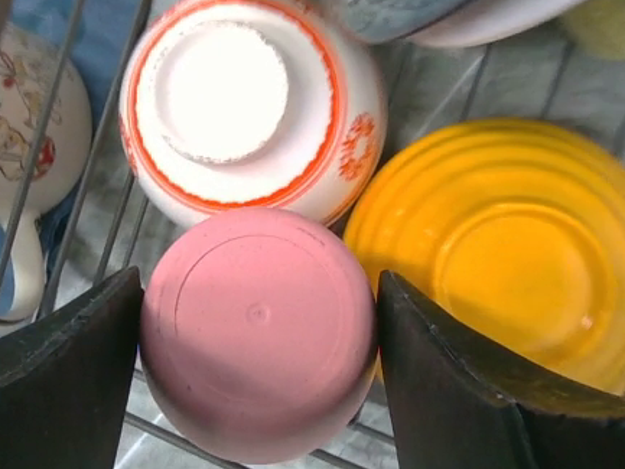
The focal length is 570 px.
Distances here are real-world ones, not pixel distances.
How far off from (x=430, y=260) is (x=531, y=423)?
140mm

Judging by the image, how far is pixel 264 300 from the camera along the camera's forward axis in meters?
0.13

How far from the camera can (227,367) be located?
127 mm

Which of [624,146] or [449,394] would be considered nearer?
[449,394]

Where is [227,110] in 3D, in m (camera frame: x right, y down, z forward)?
(-0.028, -0.041, 0.186)

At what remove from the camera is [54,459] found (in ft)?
0.29

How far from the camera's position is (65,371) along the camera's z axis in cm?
9.4

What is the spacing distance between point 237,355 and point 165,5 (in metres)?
0.21

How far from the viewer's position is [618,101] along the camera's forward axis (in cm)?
25.0

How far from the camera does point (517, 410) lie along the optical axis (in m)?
0.06

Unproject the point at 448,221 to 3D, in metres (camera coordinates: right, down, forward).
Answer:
(0.046, -0.005, 0.197)

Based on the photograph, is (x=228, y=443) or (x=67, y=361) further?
(x=228, y=443)

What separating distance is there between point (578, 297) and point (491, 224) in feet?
0.12

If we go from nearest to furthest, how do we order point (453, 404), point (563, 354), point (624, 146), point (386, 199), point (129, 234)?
point (453, 404) → point (563, 354) → point (386, 199) → point (624, 146) → point (129, 234)

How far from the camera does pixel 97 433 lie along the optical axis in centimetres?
11.1

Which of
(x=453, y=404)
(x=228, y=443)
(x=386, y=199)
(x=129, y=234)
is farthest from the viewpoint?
(x=129, y=234)

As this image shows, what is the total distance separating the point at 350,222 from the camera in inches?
9.31

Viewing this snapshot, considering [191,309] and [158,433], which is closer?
[191,309]

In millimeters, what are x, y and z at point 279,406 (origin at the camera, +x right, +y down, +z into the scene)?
(-7, 38, 126)

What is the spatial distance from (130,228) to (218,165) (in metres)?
0.11

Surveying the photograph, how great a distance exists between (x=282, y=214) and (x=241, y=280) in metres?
0.02

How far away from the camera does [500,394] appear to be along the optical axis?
0.241 ft

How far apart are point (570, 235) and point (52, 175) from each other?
0.22 metres
